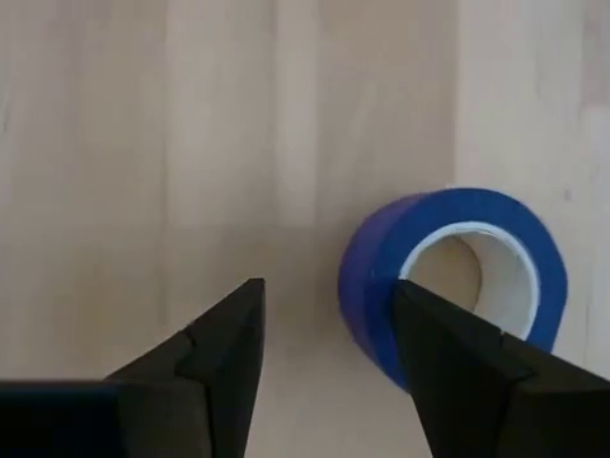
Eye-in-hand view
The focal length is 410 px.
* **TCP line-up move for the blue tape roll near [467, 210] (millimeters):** right 35 / up 22
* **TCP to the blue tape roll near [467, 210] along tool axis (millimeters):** 9
